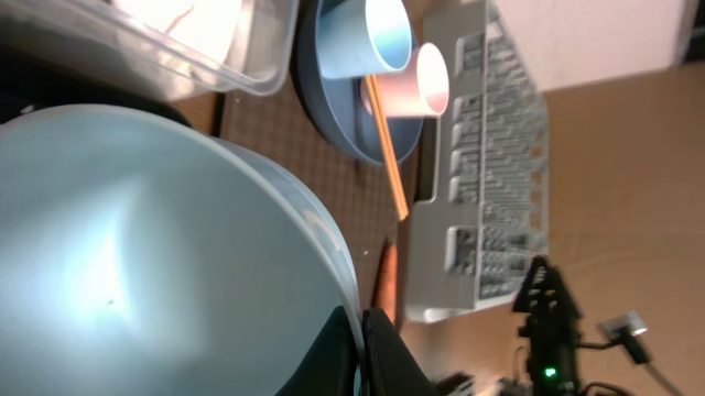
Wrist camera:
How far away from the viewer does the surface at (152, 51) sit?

178 mm

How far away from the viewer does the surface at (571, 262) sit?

924 mm

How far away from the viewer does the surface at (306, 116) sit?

358 mm

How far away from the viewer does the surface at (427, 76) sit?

416 mm

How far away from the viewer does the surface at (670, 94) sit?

874 mm

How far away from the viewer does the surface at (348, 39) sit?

309 mm

